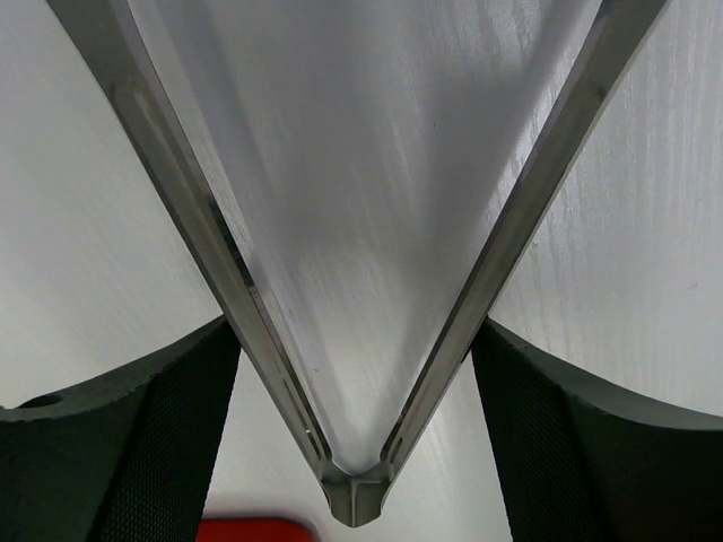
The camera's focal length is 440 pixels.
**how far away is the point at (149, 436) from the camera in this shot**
~0.09 m

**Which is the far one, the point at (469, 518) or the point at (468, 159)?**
the point at (469, 518)

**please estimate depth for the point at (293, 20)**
~0.11 m

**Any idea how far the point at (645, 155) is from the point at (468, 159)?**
~0.05 m

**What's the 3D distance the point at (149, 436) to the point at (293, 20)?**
~0.10 m

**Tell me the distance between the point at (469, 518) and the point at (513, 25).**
~0.22 m

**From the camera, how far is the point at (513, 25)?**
~0.11 m

